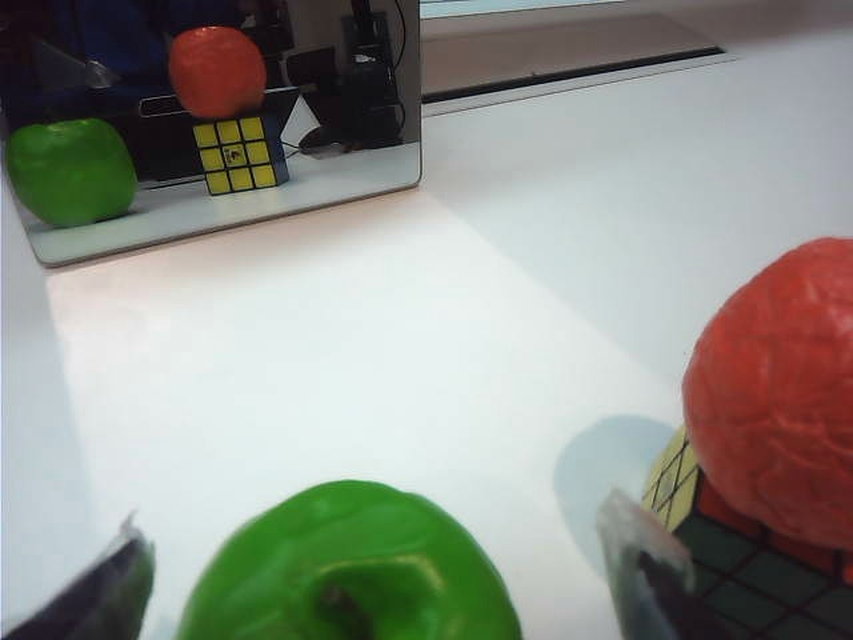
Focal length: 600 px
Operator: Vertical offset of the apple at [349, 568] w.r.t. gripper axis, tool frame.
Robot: down 26 mm
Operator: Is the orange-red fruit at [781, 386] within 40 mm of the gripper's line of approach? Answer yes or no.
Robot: no
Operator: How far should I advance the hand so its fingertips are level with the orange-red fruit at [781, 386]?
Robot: about 44 mm
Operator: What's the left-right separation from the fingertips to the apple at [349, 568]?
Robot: left 9 mm
